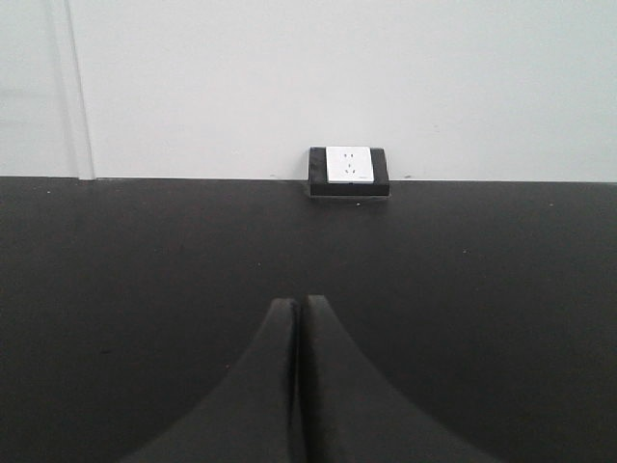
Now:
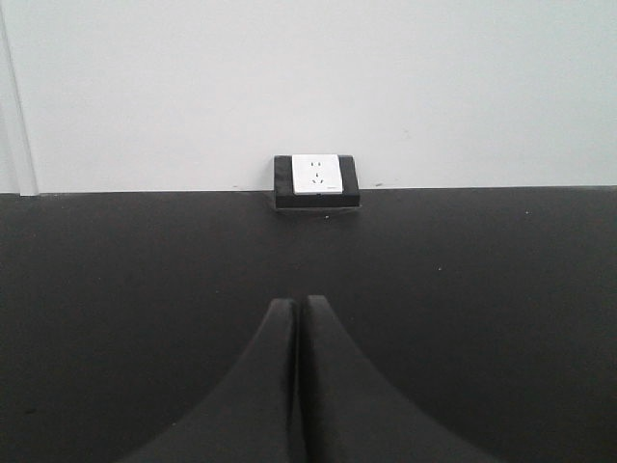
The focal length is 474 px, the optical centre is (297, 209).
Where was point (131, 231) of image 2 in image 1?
[179, 212]
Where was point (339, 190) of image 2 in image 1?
[370, 180]
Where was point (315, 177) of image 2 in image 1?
[348, 167]
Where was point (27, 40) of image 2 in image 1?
[90, 38]
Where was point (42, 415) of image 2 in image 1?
[113, 356]
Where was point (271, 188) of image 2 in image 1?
[306, 178]
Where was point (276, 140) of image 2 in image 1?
[311, 132]
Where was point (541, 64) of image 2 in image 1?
[569, 62]
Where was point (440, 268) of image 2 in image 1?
[463, 252]
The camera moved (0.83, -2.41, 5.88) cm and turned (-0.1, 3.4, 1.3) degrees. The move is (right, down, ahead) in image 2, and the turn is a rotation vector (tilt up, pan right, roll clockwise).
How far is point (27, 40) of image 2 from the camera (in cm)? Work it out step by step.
Same point in image 1: (90, 38)
Lens distortion: small
Corrected for the turn = (90, 38) rotated by (0.1, -3.4, -1.3) degrees = (51, 37)
Parallax in x = 51 − 27 = 24 px
Pixels from centre = 51 − 297 = -246 px
Depth = (focal length × move right − pixels from centre × move ahead) ÷ parallax = (474 × 0.83 − (-246) × 5.88) ÷ 24 = (393.42 − (-1446.48)) ÷ 24 = 1839.9 ÷ 24 = 76.7 cm
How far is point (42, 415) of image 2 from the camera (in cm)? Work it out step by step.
Same point in image 1: (113, 356)
Lens distortion: small
Corrected for the turn = (113, 356) rotated by (0.1, -3.4, -1.3) degrees = (83, 363)
Parallax in y = 363 − 415 = -52 px
Pixels from centre = 363 − 209 = 154 px
Depth = (focal length × move down − pixels from centre × move ahead) ÷ parallax = (474 × (-2.41) − 154 × 5.88) ÷ (-52) = (-1142.34 − 905.52) ÷ (-52) = -2047.86 ÷ (-52) = 39.4 cm
